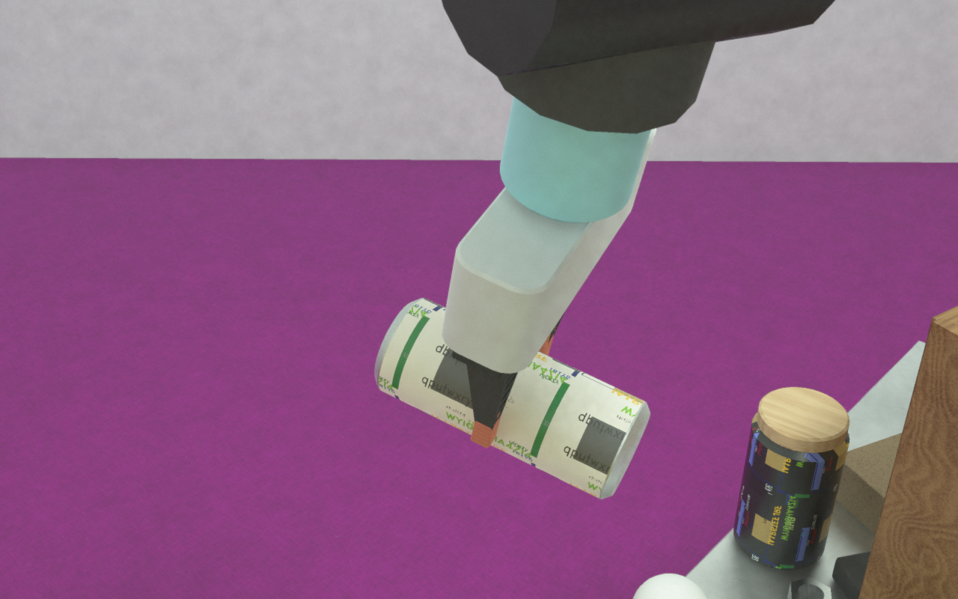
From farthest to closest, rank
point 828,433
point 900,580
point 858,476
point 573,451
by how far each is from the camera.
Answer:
point 858,476, point 828,433, point 900,580, point 573,451

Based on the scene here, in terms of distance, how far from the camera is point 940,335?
683 mm

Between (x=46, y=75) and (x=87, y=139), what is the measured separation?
0.695 ft

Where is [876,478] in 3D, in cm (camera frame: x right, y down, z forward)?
(35.3, 16.0, 101.2)

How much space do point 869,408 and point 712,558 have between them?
11.67 inches

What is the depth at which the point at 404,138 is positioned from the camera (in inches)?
131.67

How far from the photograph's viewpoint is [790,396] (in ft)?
3.109

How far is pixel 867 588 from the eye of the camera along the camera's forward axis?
79.7 cm

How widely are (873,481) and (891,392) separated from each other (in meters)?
0.216

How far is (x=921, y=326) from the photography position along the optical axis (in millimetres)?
2636

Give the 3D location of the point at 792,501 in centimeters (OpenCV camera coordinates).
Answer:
(25.7, 16.5, 92.9)

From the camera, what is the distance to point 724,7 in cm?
36.9

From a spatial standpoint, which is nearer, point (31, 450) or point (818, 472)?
point (818, 472)

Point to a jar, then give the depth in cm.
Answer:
(791,478), 91.8 cm

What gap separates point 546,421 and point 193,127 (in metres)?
2.954

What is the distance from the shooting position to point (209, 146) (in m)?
3.346

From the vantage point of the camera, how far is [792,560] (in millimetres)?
963

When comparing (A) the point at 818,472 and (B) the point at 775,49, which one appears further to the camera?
(B) the point at 775,49
